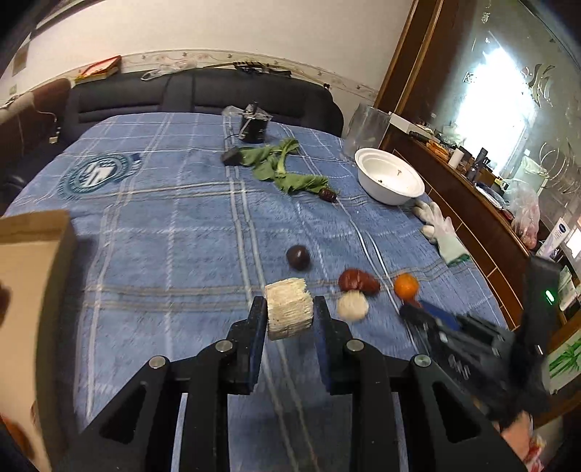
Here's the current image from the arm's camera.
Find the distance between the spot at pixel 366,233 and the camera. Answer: about 29.3 cm
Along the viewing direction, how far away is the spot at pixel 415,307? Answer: about 18.3 cm
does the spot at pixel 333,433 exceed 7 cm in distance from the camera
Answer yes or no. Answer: yes
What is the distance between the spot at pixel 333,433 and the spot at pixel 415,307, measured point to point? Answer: about 13.5 cm
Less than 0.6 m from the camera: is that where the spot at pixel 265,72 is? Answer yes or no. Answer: no
